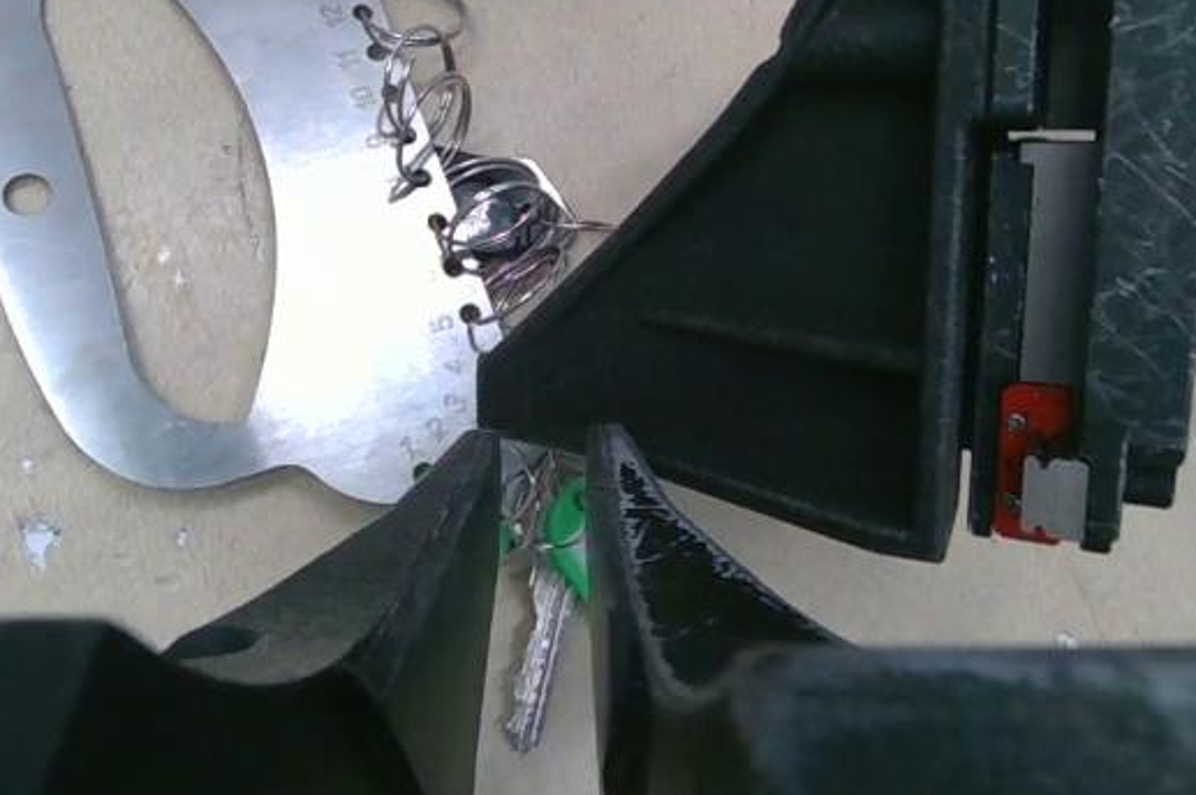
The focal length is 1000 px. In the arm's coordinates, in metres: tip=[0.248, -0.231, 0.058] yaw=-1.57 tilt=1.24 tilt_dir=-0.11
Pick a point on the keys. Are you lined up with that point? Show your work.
Keys: at (537, 641)
Where the gripper would land if lowered vertically: (482, 499)
Gap right in the picture ≈ 0.012 m
Gap up in the picture ≈ -0.025 m
Picture right, in the arm's axes = (cos(yaw), sin(yaw)) = (cos(-1.57), sin(-1.57)) = (0.001, -1.000)
Picture up, in the arm's axes = (-sin(yaw), cos(yaw)) = (1.000, 0.001)
Move = gap right × picture right + gap up × picture up = 0.012 × (0.001, -1.000) + (-0.025) × (1.000, 0.001) = (-0.025, -0.012) m
Goal = tip + move = (0.248, -0.231) + (-0.025, -0.012) = (0.223, -0.243) m
Length of the move = √((-0.025)² + (-0.012)²) = 0.028 m
Lined up (within 0.02 m)? 0.028 ≥ 0.02, so no
